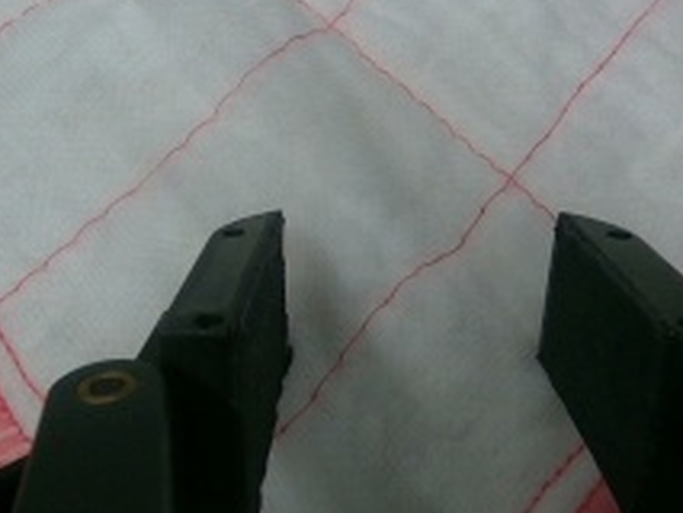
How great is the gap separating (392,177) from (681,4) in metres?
0.071

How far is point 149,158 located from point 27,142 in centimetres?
2.4

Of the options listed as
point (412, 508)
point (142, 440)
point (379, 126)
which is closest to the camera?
point (142, 440)

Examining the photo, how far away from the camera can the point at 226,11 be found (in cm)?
13.8

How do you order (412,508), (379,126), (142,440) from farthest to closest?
1. (379,126)
2. (412,508)
3. (142,440)

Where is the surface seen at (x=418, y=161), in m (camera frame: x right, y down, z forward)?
(0.014, -0.017, 0.124)

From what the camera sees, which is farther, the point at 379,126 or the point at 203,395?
the point at 379,126

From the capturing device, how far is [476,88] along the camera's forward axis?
13.0 cm

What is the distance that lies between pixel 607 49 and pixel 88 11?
103 millimetres

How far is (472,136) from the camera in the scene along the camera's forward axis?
126mm

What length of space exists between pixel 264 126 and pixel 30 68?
0.049 meters

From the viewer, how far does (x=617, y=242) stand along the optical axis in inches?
3.34

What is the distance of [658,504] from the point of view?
0.239 ft

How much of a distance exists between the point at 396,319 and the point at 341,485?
2.7 cm

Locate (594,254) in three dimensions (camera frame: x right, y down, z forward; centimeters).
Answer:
(3.0, 0.0, 8.1)

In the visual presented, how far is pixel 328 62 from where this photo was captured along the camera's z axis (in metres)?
0.132

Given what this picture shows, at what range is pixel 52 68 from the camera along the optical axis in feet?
0.440

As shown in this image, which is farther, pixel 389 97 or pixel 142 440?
pixel 389 97

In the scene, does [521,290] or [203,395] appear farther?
[521,290]

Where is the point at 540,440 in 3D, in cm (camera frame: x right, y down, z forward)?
(3.0, 2.8, 10.5)

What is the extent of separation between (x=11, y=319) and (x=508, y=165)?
88 mm

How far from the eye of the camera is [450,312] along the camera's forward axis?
113mm

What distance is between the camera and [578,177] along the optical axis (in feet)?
0.402
